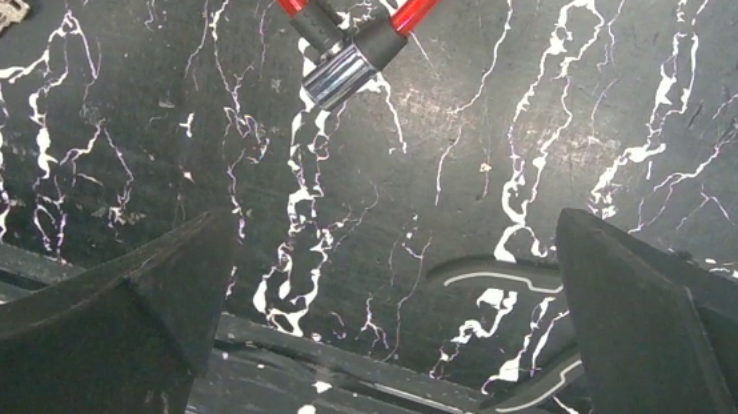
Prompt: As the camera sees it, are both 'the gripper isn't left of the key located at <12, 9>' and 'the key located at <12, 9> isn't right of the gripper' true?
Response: yes

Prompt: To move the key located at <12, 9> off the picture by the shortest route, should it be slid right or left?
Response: left

